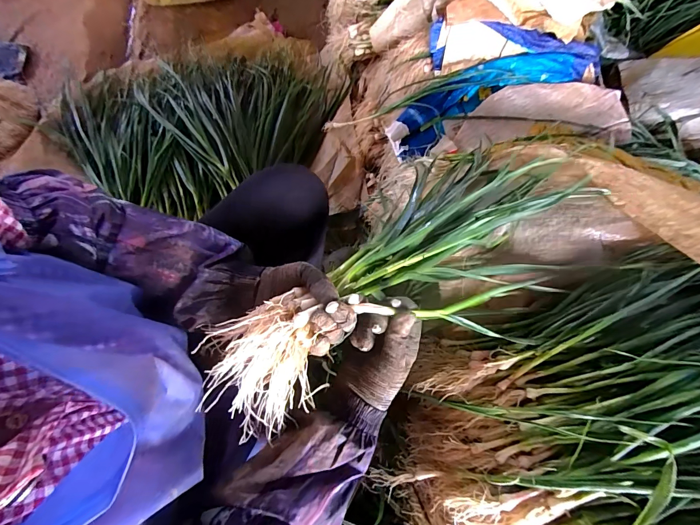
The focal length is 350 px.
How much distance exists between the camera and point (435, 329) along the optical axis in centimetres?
54.2

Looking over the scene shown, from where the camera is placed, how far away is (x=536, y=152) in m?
0.617

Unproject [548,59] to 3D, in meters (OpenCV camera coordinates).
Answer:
(0.459, -0.469, 0.807)

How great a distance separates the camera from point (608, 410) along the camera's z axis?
41.9cm

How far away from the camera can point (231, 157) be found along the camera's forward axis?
34.15 inches

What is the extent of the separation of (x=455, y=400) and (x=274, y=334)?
0.284 m

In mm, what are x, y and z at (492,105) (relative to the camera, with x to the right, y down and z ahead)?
(324, -358, 795)

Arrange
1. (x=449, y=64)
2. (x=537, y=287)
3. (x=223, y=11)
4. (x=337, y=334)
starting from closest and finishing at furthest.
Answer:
1. (x=337, y=334)
2. (x=537, y=287)
3. (x=449, y=64)
4. (x=223, y=11)

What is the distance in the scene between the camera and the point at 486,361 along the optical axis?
470 millimetres

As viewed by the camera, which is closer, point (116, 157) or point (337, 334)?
point (337, 334)

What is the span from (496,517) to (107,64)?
1481 mm

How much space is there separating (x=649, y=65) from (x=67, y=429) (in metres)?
1.463

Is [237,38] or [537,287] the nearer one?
[537,287]

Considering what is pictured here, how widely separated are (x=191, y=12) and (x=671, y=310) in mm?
1593

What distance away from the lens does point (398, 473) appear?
0.463m

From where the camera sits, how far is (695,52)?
3.275 ft

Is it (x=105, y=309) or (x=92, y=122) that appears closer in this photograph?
(x=105, y=309)

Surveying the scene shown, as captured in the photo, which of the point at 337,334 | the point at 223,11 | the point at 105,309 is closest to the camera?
the point at 105,309

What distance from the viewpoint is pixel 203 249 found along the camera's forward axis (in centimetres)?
37.4

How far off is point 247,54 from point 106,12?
62.7cm

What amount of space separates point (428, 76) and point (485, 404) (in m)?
0.695

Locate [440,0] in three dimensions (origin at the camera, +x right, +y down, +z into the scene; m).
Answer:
(0.190, -0.550, 0.732)

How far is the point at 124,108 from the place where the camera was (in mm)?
966
